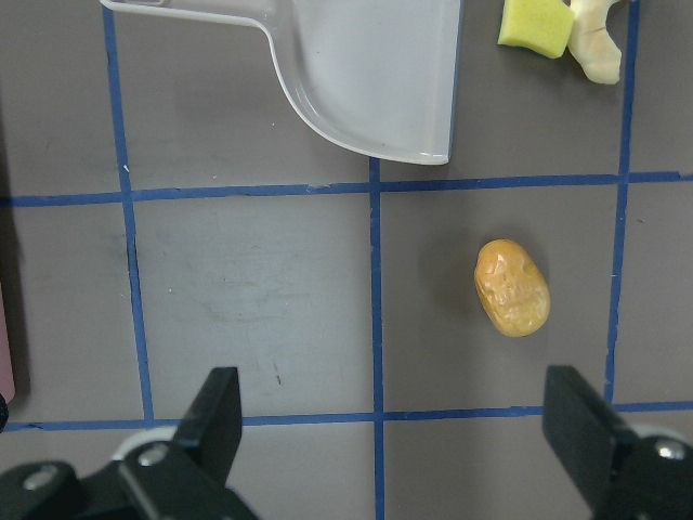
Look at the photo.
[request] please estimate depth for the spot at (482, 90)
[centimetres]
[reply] ~46.9 centimetres
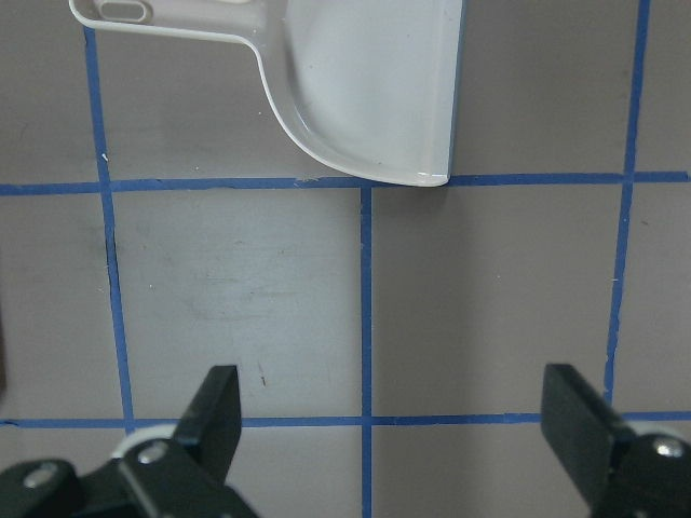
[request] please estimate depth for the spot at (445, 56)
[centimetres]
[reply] ~43.0 centimetres
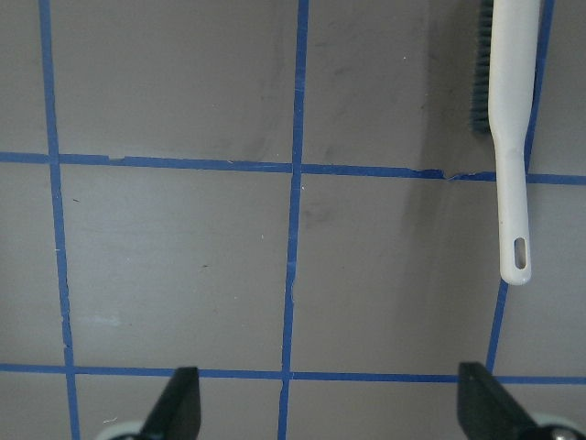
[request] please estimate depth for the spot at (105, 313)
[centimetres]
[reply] ~46.6 centimetres
